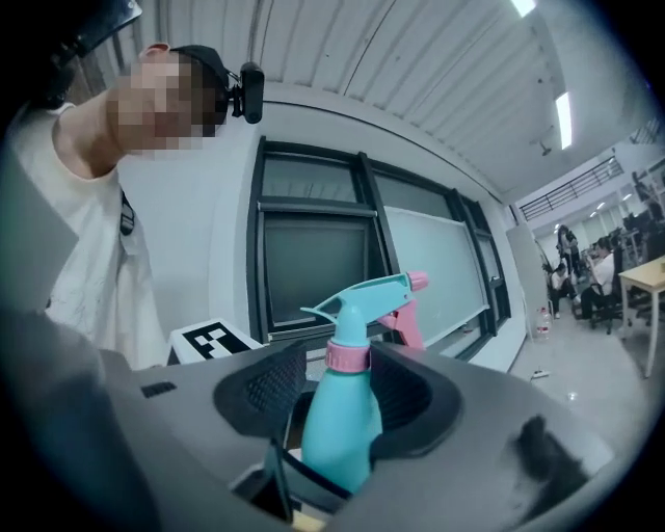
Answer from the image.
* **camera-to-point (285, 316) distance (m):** 1.04
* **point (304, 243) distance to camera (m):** 1.11
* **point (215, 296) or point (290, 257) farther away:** point (290, 257)
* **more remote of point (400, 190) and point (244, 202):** point (400, 190)
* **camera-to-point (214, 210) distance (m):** 0.53
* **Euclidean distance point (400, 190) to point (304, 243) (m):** 1.32
